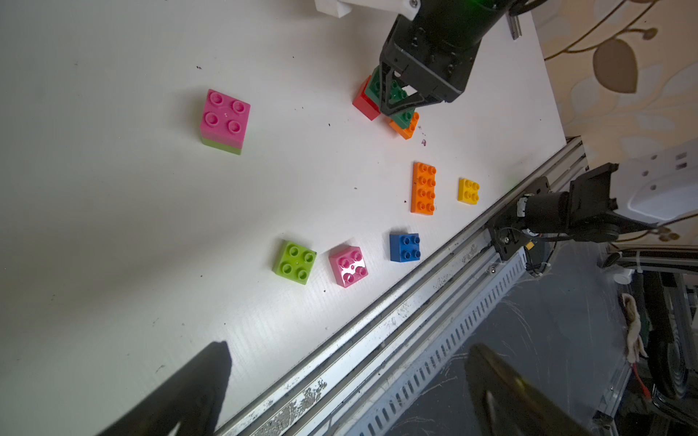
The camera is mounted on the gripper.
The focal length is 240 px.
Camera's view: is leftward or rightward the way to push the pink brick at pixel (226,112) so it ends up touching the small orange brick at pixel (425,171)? Rightward
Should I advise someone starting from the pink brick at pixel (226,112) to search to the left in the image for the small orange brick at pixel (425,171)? No
